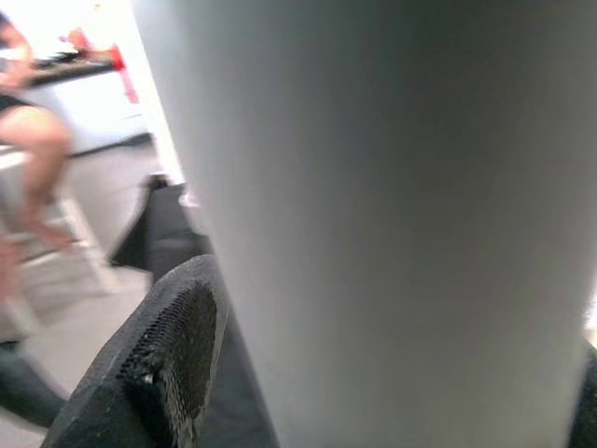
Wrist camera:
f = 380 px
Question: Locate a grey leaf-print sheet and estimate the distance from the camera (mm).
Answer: Grey leaf-print sheet not visible.

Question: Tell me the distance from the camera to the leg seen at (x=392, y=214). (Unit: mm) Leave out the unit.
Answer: 47

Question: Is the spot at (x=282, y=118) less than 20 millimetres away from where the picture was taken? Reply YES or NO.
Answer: NO.

